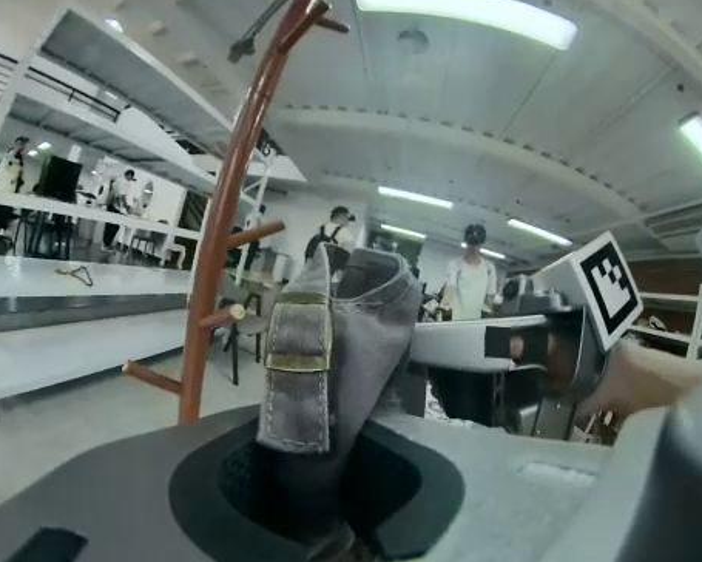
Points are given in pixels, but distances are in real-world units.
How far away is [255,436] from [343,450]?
33 millimetres

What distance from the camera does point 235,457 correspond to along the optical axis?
58mm

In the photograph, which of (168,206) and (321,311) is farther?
(168,206)

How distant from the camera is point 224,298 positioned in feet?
4.903

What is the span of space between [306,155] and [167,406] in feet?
12.662

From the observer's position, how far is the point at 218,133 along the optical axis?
1.454 m

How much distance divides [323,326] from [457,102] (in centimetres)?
273.6

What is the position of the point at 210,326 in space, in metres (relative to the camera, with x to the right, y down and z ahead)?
(-0.166, 0.056, 0.244)

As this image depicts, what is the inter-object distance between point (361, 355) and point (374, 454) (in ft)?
0.121

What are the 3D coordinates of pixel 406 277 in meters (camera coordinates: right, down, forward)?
(0.025, -0.002, 0.103)

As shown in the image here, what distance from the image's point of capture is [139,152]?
91.3cm

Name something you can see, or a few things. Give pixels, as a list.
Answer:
- long white ceiling light (466, 11)

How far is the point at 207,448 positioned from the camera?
0.180ft

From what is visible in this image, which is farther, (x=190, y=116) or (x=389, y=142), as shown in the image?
(x=389, y=142)

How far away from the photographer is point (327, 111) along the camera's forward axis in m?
2.481

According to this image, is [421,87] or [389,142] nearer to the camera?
[421,87]

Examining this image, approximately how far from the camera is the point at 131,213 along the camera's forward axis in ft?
10.013

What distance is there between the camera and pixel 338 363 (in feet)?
0.277
